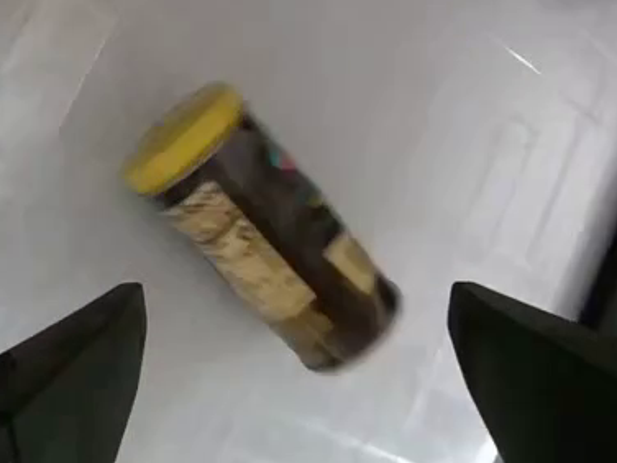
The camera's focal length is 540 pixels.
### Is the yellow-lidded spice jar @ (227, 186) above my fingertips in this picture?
Yes.

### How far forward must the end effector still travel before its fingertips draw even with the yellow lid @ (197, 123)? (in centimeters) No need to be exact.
Around 6 cm to go.

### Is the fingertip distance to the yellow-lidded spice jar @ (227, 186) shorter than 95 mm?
Yes.

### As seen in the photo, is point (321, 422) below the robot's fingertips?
Yes.

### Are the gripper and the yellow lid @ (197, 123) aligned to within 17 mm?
No.

